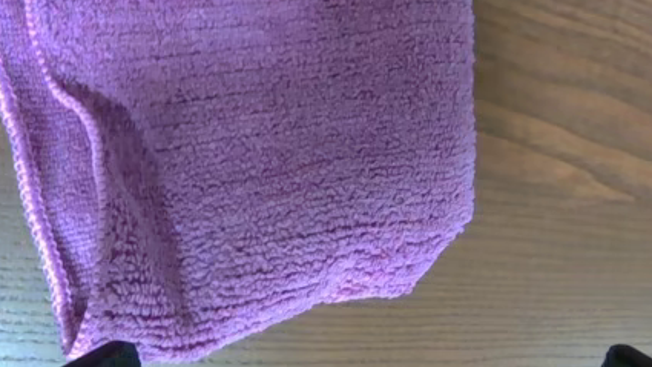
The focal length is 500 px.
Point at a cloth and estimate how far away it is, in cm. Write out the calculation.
Location: (253, 131)
Edge pixels: (9, 138), (474, 138)
Size in pixels = 474 - 9 = 465 px
True size ≈ 14.8 cm
Distance from the camera = focal length × true size / size in pixels = 500 × 14.8 / 465 = 15.9 cm
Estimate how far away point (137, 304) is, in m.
0.12
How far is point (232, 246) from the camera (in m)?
0.14
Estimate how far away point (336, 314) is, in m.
0.20
